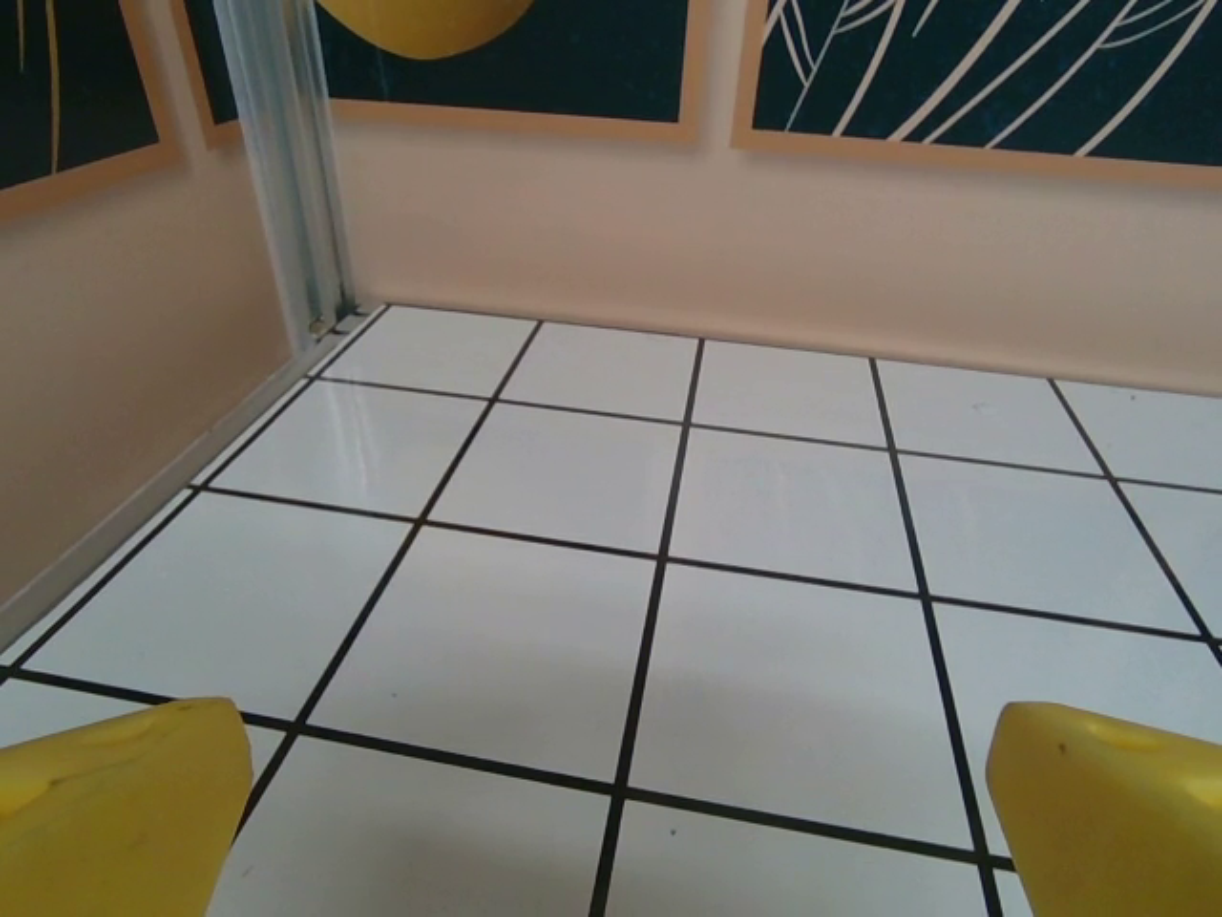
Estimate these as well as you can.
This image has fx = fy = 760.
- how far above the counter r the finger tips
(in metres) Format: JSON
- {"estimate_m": 0.119}
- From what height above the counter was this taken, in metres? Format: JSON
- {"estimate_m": 0.201}
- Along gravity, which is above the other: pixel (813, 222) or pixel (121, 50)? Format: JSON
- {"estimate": "pixel (121, 50)"}
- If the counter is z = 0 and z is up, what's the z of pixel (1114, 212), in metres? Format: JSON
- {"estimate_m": 0.086}
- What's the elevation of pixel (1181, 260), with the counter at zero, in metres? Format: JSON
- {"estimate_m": 0.064}
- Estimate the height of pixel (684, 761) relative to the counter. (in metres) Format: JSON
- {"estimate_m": 0.000}
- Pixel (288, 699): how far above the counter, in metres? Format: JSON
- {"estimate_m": 0.000}
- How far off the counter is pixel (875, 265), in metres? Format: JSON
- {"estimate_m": 0.044}
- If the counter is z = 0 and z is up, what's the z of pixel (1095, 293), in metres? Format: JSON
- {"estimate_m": 0.041}
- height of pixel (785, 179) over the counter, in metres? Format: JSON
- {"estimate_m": 0.088}
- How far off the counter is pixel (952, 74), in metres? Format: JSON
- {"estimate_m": 0.148}
